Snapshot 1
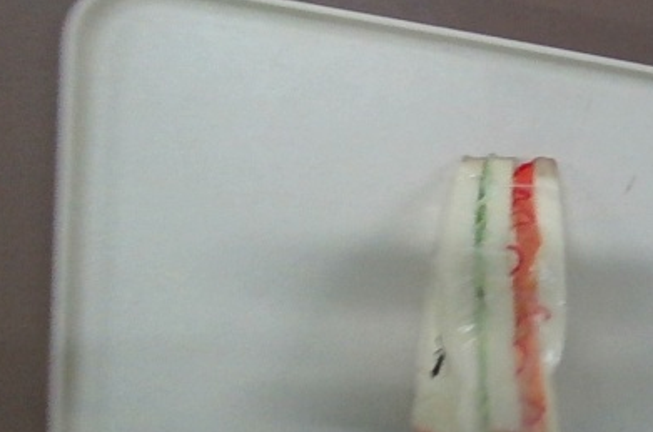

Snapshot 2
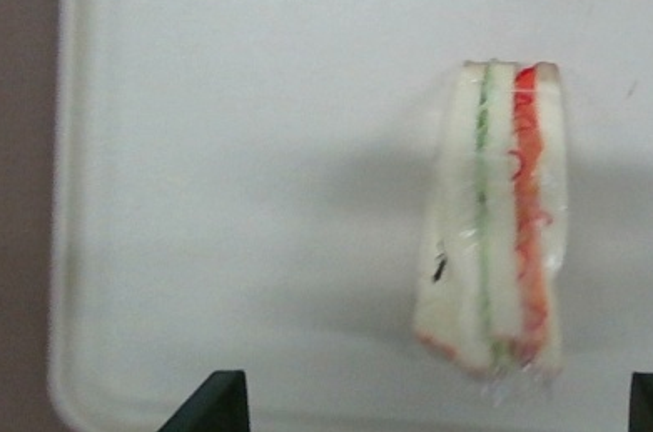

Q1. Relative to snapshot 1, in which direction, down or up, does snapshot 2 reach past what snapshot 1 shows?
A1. down

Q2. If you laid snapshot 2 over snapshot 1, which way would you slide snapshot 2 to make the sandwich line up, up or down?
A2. down

